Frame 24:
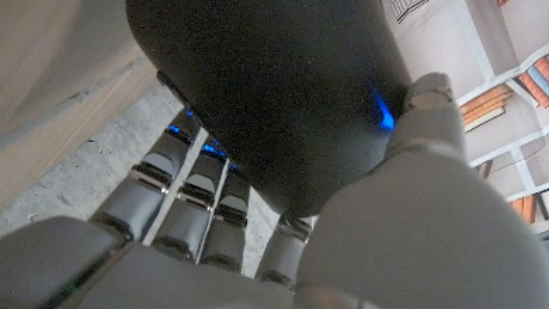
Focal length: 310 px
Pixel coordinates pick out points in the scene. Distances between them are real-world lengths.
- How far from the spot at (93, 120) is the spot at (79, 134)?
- 22 millimetres
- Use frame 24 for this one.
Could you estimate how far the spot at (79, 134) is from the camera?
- 359 millimetres
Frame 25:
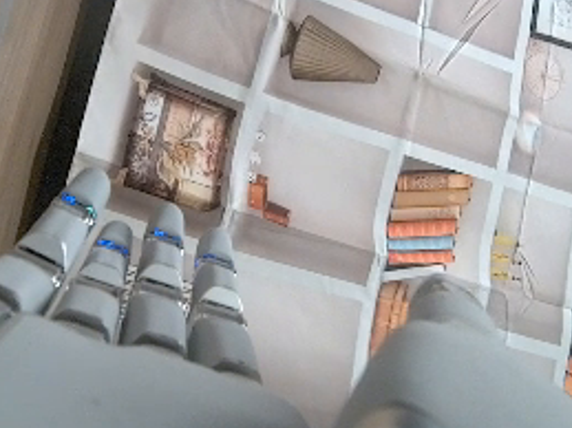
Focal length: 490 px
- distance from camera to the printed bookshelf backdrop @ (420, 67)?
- 689 millimetres
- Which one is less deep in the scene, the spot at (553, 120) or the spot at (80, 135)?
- The spot at (80, 135)
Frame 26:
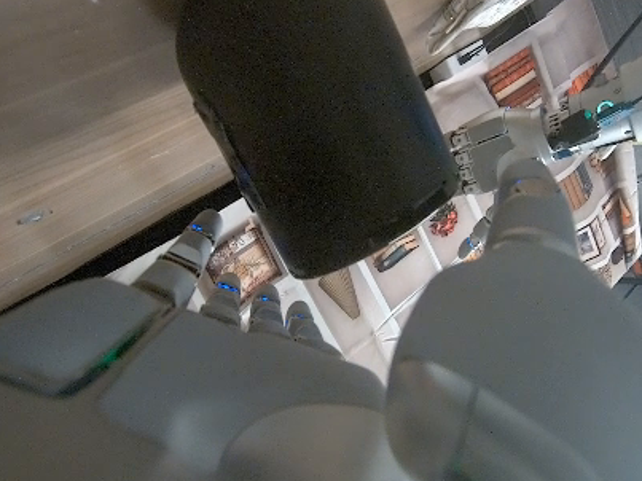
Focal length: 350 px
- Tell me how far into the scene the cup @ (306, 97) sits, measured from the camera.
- 128 millimetres
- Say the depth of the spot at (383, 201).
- 131 millimetres
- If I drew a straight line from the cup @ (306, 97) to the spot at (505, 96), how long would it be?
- 1102 millimetres
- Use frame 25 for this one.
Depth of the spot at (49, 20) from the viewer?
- 466 millimetres
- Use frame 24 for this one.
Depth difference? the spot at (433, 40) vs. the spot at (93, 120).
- 295 millimetres
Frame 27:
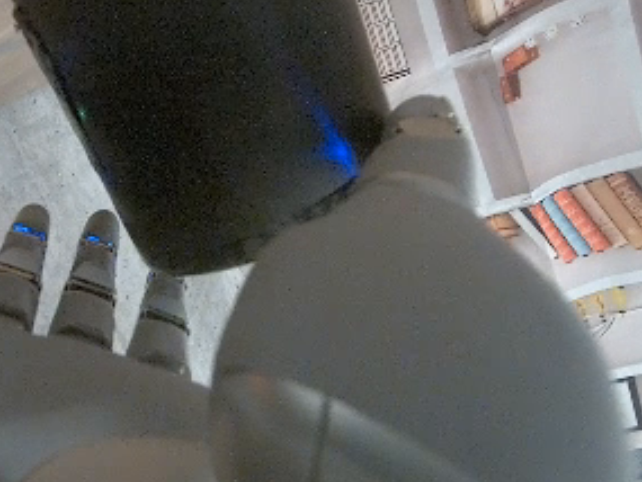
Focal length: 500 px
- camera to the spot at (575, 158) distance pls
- 786 millimetres
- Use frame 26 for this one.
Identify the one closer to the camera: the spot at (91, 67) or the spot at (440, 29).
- The spot at (91, 67)
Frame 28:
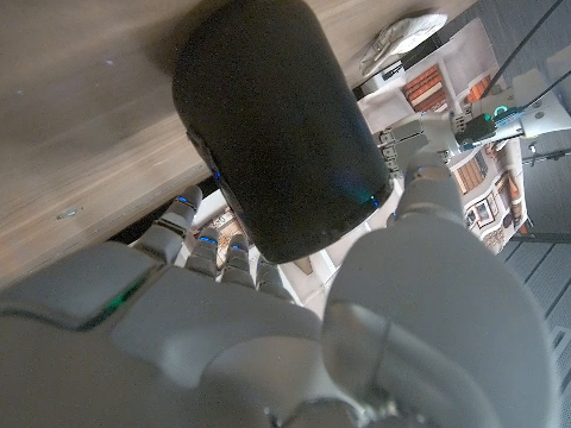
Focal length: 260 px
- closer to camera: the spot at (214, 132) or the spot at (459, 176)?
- The spot at (214, 132)
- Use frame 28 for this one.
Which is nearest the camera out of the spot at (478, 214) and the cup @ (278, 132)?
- The cup @ (278, 132)
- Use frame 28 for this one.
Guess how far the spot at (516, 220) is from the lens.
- 1130 millimetres
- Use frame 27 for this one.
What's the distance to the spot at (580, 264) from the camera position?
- 847 millimetres
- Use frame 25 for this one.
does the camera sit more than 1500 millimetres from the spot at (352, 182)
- Nope
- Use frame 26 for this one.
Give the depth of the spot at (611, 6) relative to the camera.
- 1421 millimetres
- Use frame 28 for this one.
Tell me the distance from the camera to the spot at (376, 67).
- 402 millimetres
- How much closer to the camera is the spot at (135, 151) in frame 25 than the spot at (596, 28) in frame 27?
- 170 millimetres
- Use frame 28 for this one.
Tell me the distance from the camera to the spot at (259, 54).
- 119 millimetres
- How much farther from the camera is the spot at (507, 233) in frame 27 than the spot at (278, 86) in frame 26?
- 691 millimetres
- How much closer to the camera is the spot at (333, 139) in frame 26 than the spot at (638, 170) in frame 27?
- 663 millimetres
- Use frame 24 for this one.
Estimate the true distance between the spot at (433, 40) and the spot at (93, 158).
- 658 millimetres
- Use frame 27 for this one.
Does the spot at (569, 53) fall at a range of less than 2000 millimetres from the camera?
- Yep
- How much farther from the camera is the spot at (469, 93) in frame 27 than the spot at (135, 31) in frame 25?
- 164 millimetres
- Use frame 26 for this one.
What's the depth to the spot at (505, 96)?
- 1020 millimetres
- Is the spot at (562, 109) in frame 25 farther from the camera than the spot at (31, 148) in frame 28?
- Yep
